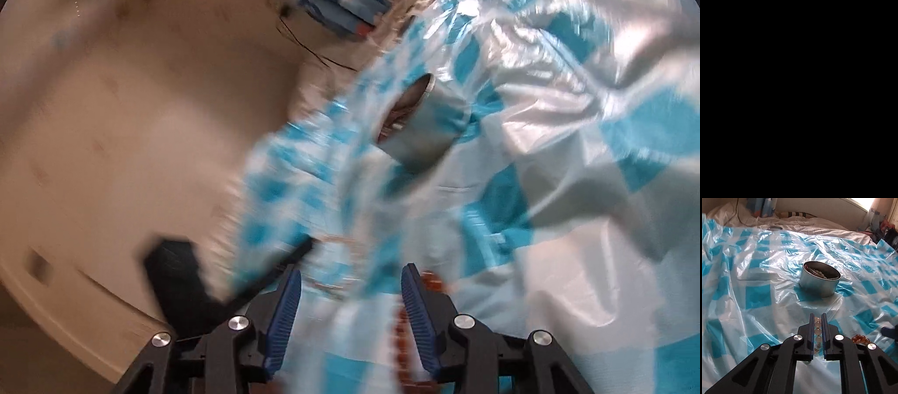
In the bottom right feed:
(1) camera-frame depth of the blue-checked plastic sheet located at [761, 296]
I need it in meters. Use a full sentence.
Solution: Measured from the camera, the blue-checked plastic sheet located at [761, 296] is 0.189 m away.
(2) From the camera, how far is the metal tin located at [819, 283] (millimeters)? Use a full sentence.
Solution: Relative to the camera, the metal tin located at [819, 283] sits at a depth of 229 mm.
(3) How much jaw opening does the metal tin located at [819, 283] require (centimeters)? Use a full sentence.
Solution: The width of the metal tin located at [819, 283] is 9.0 cm.
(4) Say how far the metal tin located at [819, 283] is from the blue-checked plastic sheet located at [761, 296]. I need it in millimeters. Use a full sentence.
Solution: The blue-checked plastic sheet located at [761, 296] lies at a distance from the metal tin located at [819, 283] of about 123 mm.
